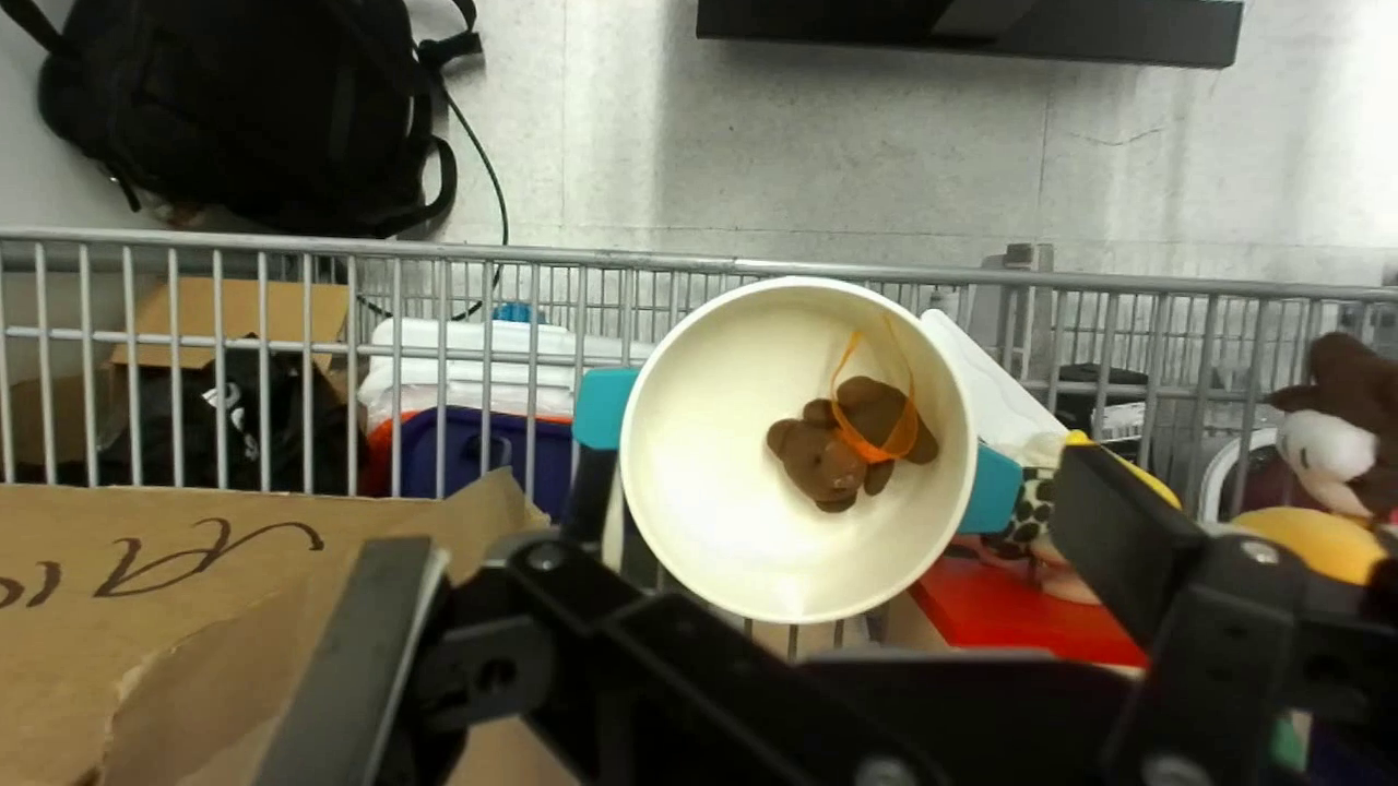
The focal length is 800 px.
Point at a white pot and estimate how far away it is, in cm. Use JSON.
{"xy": [705, 448], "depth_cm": 31.6}
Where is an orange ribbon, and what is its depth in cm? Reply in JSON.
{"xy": [874, 450], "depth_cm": 30.8}
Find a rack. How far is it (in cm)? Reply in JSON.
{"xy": [699, 263], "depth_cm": 32.9}
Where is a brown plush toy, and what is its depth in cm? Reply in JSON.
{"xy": [831, 453], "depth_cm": 30.7}
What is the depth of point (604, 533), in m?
0.128
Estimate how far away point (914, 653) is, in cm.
9.9
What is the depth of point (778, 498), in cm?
32.8
